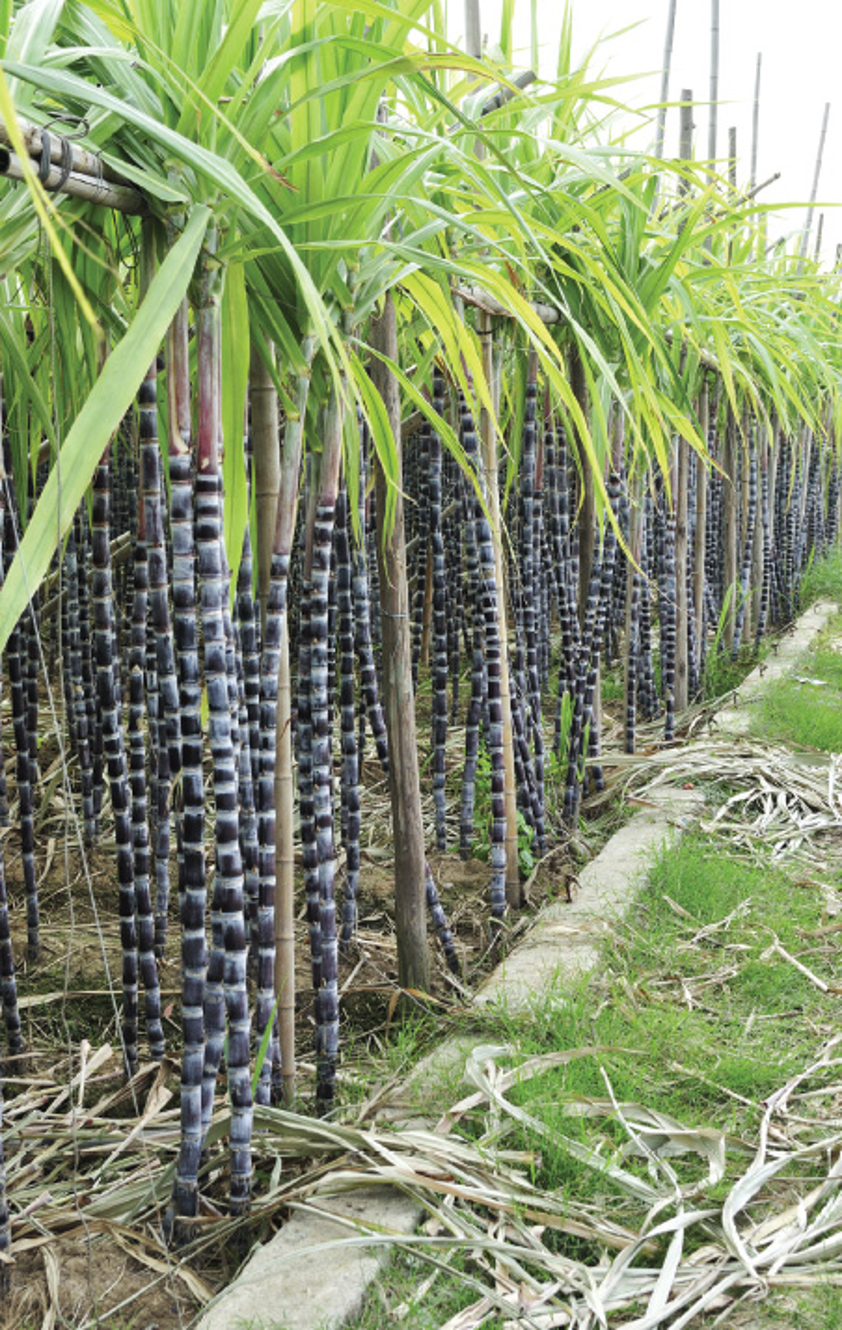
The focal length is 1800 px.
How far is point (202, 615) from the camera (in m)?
3.014
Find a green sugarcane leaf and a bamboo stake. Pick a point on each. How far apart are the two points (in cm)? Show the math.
Green sugarcane leaf: at (233, 412), depth ≈ 311.5 cm
Bamboo stake: at (397, 686), depth ≈ 400.0 cm
Difference in the image plane ≈ 55.4 cm
Depth difference = 400.0 − 311.5 = 88.5 cm
Distance = √(difference in the image plane² + depth difference²) = √(55.4² + 88.5²) = 104.4 cm
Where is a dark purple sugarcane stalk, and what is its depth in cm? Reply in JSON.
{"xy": [218, 742], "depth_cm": 299.4}
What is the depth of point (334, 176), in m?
3.053
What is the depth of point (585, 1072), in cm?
373.0
